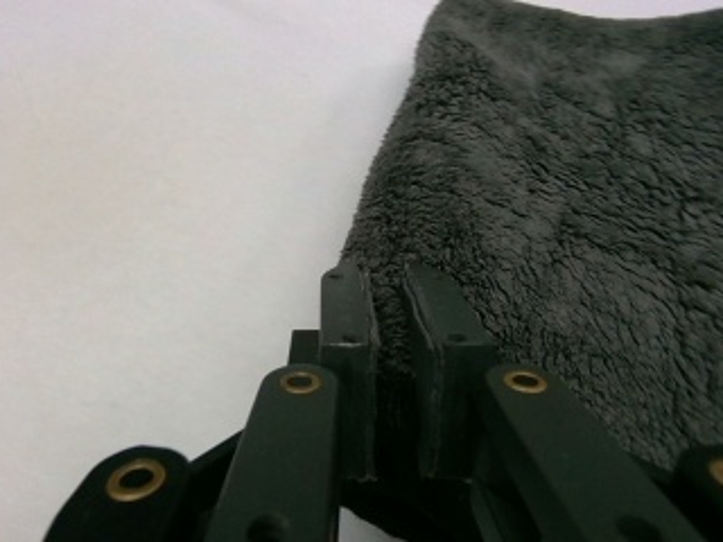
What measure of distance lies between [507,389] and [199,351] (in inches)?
4.33

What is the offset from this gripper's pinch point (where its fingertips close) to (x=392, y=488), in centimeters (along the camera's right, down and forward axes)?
(0.2, 3.2, -2.7)

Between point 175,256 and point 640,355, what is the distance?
143 millimetres

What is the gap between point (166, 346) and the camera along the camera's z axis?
0.153m

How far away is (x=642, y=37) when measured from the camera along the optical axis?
0.170 meters

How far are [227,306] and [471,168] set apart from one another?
8.8 cm

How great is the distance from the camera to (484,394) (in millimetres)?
69

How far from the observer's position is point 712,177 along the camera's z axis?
0.434ft

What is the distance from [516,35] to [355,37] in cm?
8.9

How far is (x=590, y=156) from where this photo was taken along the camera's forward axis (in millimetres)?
142

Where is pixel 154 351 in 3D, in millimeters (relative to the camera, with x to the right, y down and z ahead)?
(-65, 25, 152)

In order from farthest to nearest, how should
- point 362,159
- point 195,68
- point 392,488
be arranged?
1. point 195,68
2. point 362,159
3. point 392,488

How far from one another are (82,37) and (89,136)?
0.079 m

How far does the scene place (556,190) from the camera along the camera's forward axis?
5.22 inches

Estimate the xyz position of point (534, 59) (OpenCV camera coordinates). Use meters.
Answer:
(0.058, -0.071, 0.168)

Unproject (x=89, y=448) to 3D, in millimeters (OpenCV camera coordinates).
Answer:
(-78, 51, 137)

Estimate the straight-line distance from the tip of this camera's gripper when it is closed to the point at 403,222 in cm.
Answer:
2.0

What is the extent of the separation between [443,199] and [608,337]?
4.8 cm

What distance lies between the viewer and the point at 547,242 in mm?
120

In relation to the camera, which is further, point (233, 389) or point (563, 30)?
point (563, 30)

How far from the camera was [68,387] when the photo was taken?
0.481 feet

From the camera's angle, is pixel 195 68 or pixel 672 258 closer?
pixel 672 258

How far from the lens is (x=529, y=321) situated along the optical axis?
0.105 meters

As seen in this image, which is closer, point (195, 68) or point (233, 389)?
point (233, 389)

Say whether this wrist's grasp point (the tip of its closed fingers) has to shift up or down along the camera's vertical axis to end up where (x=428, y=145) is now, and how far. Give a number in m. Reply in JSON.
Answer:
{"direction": "up", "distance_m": 0.040}

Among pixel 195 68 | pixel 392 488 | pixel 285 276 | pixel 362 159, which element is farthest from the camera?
pixel 195 68

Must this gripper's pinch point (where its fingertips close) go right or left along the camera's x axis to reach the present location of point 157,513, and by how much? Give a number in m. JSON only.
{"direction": "left", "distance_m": 0.024}
